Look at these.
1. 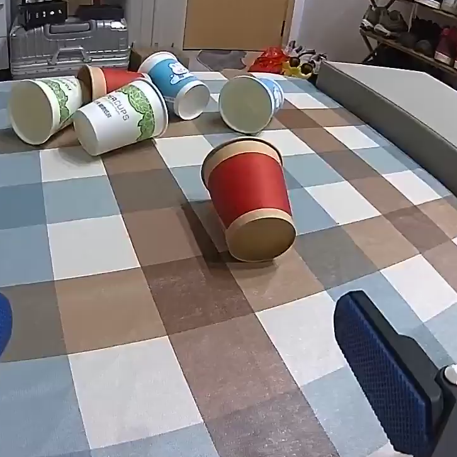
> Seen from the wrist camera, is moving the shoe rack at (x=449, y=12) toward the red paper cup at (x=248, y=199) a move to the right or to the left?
Left.
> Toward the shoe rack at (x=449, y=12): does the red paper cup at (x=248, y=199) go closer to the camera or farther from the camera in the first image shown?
Farther.
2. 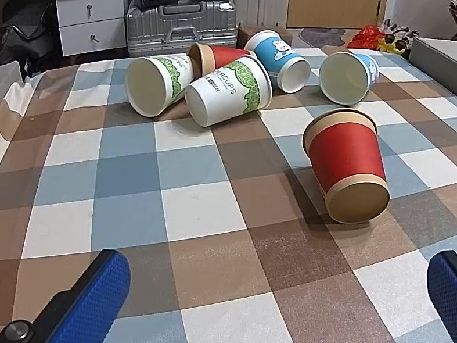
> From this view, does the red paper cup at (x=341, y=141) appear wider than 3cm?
Yes.
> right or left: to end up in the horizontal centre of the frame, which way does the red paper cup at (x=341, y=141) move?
Left.
